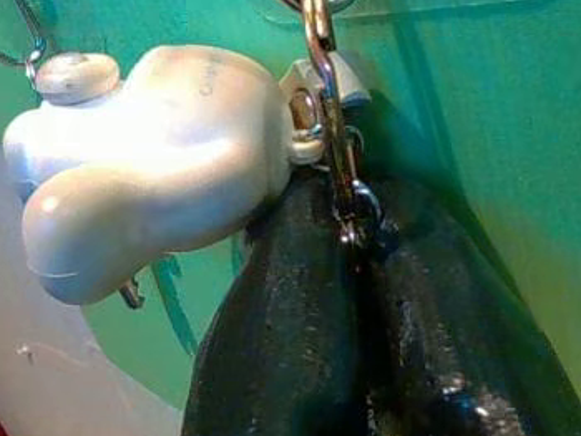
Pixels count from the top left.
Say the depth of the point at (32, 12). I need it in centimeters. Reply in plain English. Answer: The point at (32, 12) sits 16.3 centimeters from the camera.
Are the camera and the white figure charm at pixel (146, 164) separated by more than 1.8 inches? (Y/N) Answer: Y
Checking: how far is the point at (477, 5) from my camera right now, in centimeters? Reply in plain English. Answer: Measured from the camera, the point at (477, 5) is 8.1 centimeters away.
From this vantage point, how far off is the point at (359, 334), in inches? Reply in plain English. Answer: The distance between the lens and the point at (359, 334) is 2.8 inches.
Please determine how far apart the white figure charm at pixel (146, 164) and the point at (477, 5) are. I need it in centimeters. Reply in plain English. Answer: Between the white figure charm at pixel (146, 164) and the point at (477, 5), the distance is 4.5 centimeters.
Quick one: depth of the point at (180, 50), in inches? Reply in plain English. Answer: The range from the camera to the point at (180, 50) is 3.6 inches.
